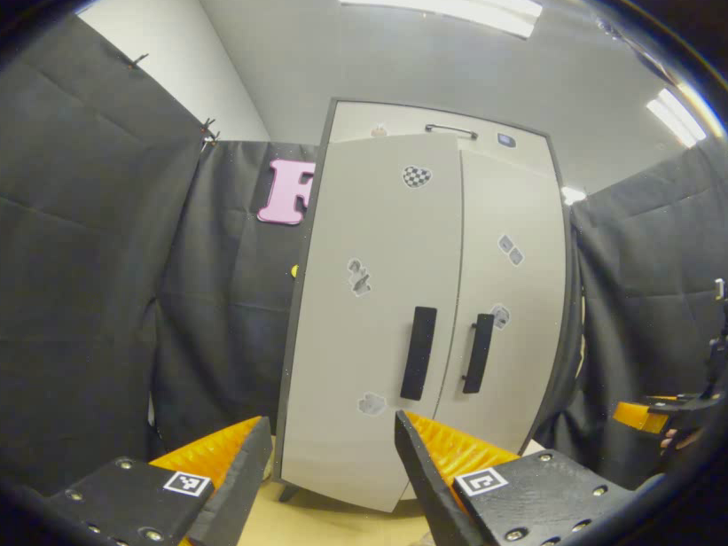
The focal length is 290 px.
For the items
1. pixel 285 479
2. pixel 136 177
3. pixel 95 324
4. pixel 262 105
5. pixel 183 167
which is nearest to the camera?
pixel 285 479

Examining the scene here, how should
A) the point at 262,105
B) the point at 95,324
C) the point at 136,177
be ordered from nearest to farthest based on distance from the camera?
the point at 95,324, the point at 136,177, the point at 262,105

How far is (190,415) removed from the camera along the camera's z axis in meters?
0.803

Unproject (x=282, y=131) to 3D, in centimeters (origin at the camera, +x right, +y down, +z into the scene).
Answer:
(-77.8, -163.8, 245.8)

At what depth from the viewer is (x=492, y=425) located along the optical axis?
45.5 cm

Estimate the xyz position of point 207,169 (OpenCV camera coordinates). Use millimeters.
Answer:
(-663, -520, 1023)

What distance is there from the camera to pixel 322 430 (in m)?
0.458

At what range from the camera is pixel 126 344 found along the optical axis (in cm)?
66.9

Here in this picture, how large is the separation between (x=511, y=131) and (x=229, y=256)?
1.015 m

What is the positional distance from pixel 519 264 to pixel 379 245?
27.4 centimetres

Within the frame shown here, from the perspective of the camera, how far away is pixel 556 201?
0.501 m

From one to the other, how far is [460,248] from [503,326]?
181 mm

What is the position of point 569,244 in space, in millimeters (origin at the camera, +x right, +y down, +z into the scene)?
(443, -69, 487)

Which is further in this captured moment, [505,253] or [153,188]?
[153,188]

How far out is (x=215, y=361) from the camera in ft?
2.864

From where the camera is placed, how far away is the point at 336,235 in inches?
19.81

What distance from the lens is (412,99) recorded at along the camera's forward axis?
188.3 centimetres

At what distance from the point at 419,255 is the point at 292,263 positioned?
649 mm

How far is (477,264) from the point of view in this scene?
19.10 inches

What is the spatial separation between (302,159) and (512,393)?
3.947 feet

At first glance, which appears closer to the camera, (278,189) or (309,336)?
(309,336)

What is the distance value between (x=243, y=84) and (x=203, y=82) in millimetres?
622
